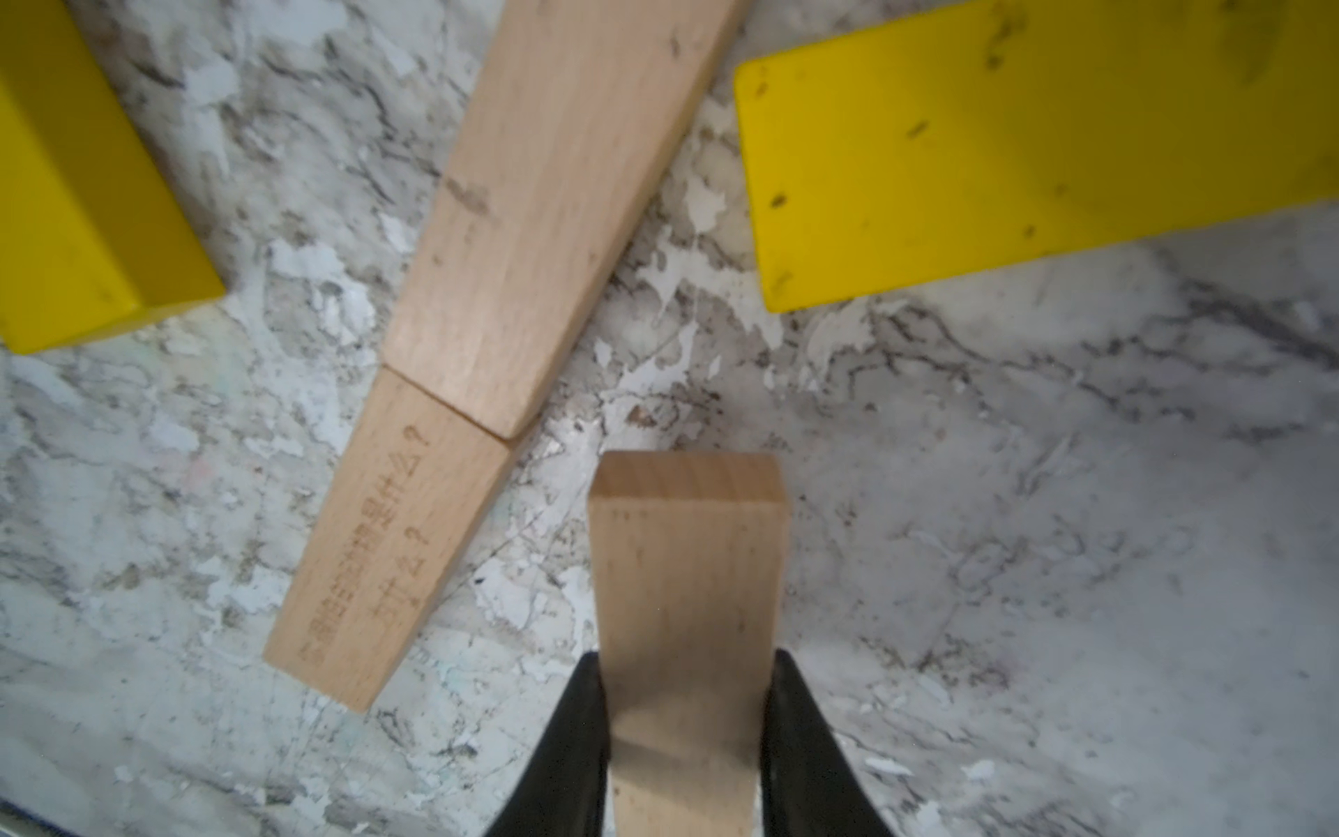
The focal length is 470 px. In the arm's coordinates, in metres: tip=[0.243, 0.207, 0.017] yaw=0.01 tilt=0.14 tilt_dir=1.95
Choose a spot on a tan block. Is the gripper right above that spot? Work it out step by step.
Tan block: at (684, 566)
Going straight down, the gripper lands at: (676, 683)
Gap right in the image ≈ 0.002 m
Gap up in the image ≈ 0.036 m
Image right, in the arm's axes = (cos(yaw), sin(yaw)) = (cos(0.01), sin(0.01)) = (1.000, 0.010)
Image up, in the arm's axes = (-sin(yaw), cos(yaw)) = (-0.010, 1.000)
Move = gap right * image right + gap up * image up = 0.002 * (1.000, 0.010) + 0.036 * (-0.010, 1.000) = (0.002, 0.036) m
Target = tip + move = (0.243, 0.207) + (0.002, 0.036) = (0.245, 0.243) m
Distance to move = sqrt(0.002^2 + 0.036^2) = 0.036 m
Lined up (within 0.02 m)? 0.036 >= 0.02, so no
